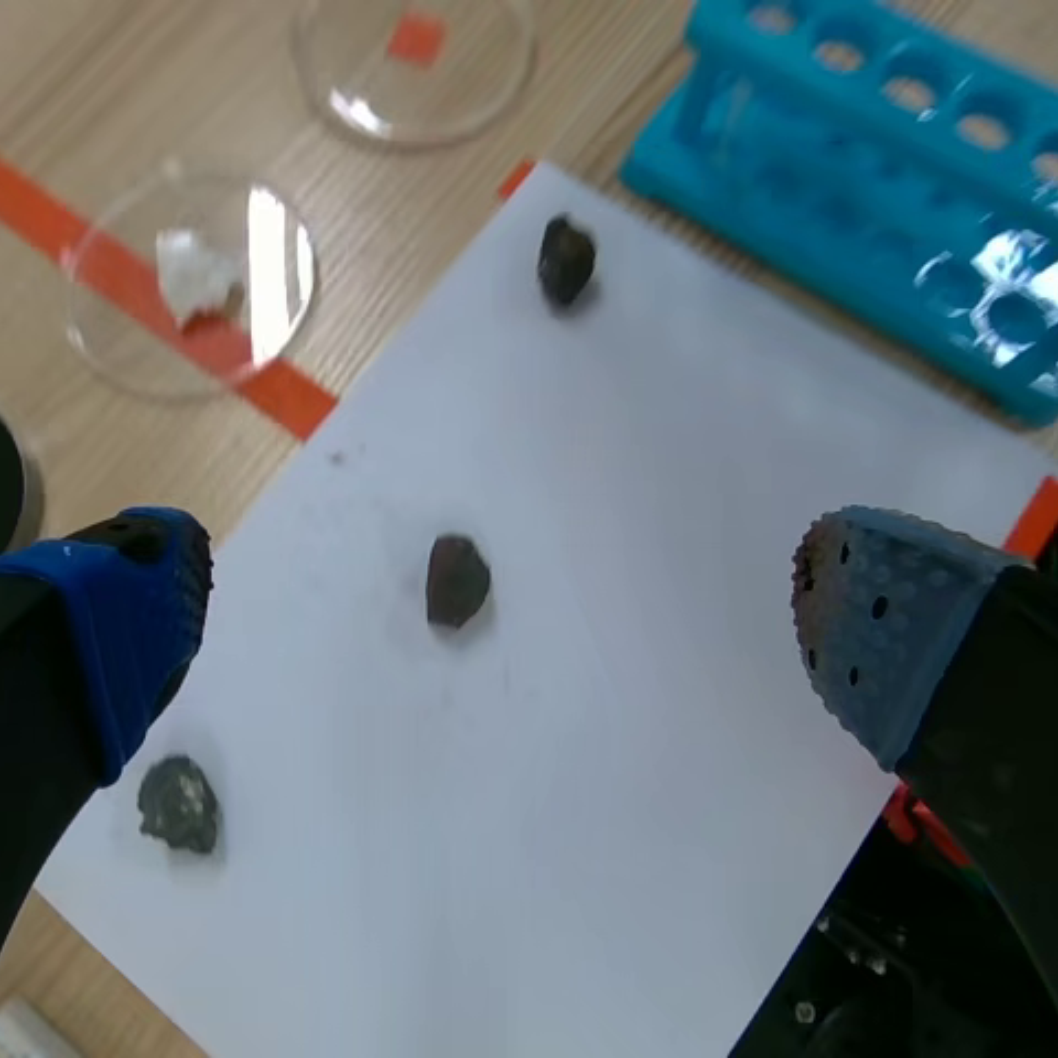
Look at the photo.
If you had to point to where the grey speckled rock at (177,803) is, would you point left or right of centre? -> left
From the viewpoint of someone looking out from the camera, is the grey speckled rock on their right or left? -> left
